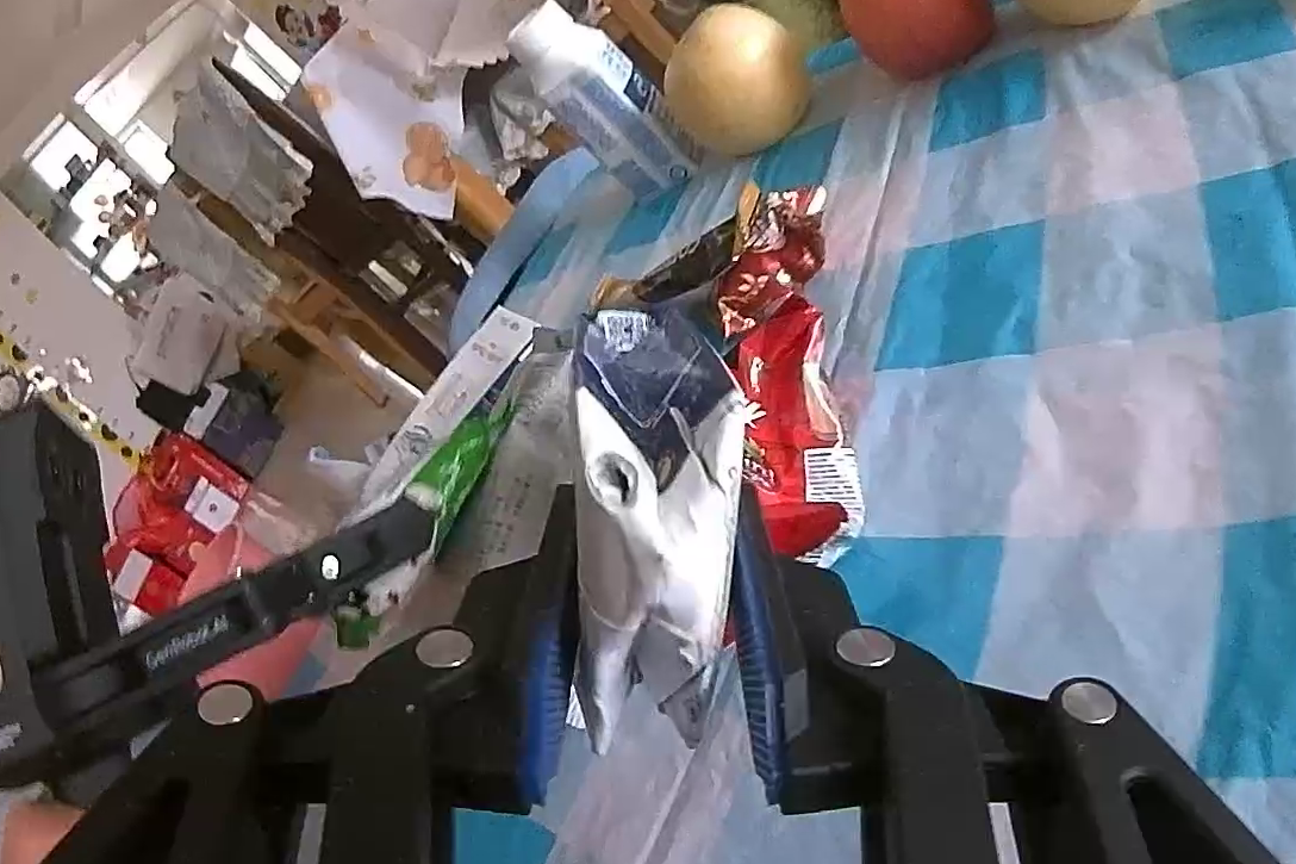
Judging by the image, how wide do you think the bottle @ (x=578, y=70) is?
5.3 centimeters.
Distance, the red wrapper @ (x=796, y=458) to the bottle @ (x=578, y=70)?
27.8 centimeters.
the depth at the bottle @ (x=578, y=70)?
39.9 centimeters.
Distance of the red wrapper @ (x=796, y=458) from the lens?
21.1 centimeters.
